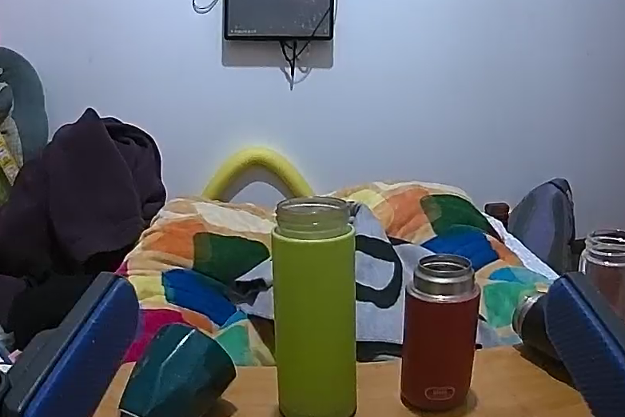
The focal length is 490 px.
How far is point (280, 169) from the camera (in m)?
1.885
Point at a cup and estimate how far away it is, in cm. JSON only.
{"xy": [181, 376], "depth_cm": 31.6}
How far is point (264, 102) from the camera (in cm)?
185.3
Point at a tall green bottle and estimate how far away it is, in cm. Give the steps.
Pixel: (313, 239)
Edges: (273, 312), (355, 311)
Size in the image = √((355 − 273)² + (312 − 311)²) = 82 px
True size ≈ 6.0 cm
Depth = focal length × true size / size in the image = 490 × 6.0 / 82 = 35.9 cm
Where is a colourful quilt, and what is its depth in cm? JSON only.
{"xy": [189, 261], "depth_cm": 85.0}
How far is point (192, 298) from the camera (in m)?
0.757
